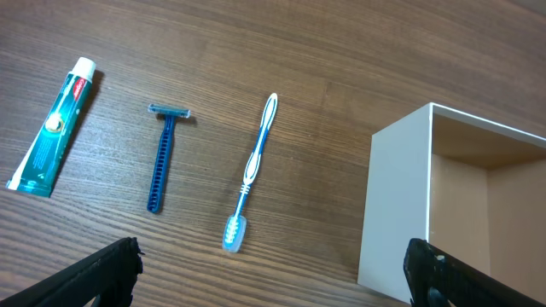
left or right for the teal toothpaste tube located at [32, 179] Left
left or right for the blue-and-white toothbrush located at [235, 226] Left
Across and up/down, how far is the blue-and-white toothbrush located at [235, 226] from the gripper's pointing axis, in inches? 1.5 inches left, 4.5 inches down
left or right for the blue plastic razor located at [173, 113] Left
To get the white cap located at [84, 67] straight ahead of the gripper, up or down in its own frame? Up
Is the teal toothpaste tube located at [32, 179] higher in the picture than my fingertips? Yes
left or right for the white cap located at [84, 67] Left
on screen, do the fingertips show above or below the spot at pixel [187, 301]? Above
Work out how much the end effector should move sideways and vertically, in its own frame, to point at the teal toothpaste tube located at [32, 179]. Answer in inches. 8.9 inches left, 2.5 inches down
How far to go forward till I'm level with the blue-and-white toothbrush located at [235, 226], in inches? About 5.7 inches
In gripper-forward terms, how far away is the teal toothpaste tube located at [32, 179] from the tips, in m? About 0.151 meters
